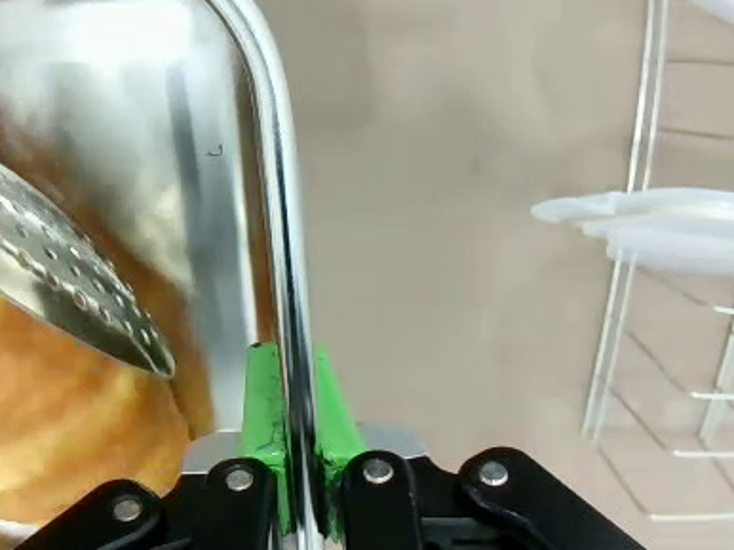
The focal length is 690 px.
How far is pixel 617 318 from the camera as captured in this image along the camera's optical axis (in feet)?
1.304

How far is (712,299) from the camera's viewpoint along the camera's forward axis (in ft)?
1.300

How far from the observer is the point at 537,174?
1.223ft

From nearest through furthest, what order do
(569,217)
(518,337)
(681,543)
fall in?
(569,217) < (518,337) < (681,543)

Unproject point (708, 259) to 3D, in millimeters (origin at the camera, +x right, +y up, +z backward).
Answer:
(209, 7, -389)

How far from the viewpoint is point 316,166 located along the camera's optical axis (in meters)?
0.368

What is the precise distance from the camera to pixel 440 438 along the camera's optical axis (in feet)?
1.363

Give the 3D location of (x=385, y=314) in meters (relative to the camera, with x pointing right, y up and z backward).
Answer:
(0.010, -0.023, -0.393)

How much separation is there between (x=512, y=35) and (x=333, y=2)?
0.318 feet

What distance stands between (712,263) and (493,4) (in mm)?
203

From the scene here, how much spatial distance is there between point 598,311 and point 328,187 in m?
0.174

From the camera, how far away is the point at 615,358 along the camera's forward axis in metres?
0.405

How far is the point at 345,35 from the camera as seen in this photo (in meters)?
0.349

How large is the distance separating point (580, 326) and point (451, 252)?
0.092m

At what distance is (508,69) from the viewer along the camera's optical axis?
0.357 meters

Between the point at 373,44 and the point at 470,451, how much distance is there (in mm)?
247

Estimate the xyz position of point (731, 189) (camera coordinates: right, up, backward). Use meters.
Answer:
(0.221, 0.048, -0.377)

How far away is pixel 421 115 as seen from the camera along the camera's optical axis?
1.188 ft

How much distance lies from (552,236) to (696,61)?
134 millimetres

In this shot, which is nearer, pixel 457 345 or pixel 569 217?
pixel 569 217

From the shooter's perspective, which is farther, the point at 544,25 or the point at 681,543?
the point at 681,543

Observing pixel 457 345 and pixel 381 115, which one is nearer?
pixel 381 115

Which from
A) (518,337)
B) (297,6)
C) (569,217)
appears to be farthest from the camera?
(518,337)
